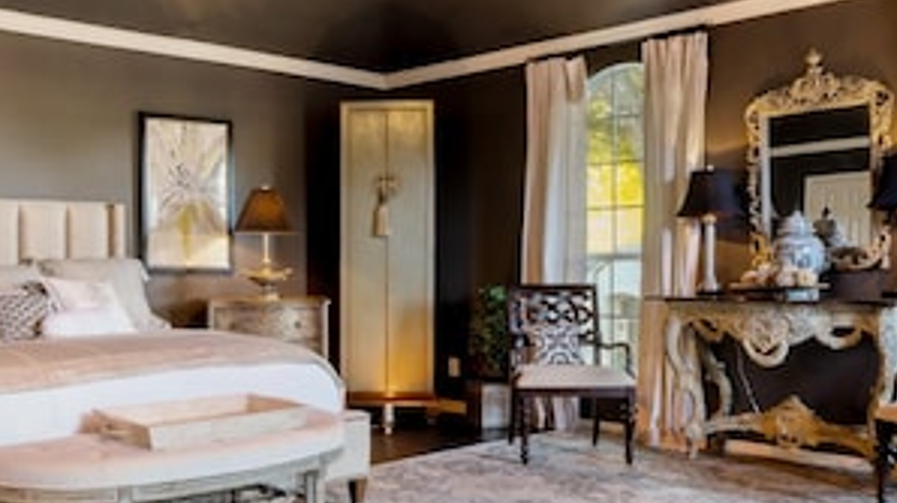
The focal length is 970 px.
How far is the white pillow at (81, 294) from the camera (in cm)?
448.6
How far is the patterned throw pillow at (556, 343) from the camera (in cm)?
564.1
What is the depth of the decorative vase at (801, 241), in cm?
475.4
